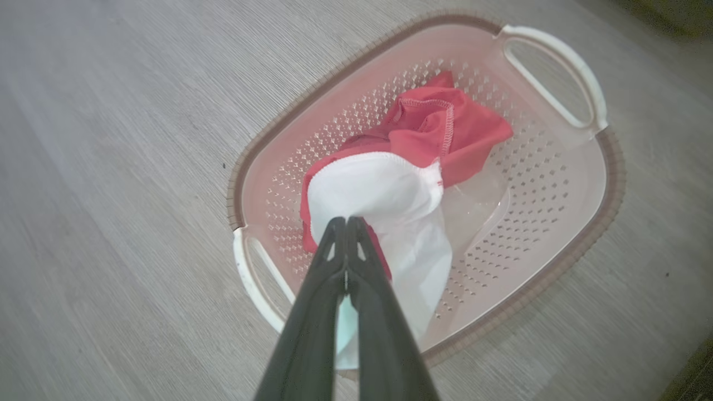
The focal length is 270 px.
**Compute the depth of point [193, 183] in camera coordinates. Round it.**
Roughly 17 inches.

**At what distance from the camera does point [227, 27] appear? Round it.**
Roughly 18 inches.

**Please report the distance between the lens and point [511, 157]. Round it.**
Roughly 12 inches.

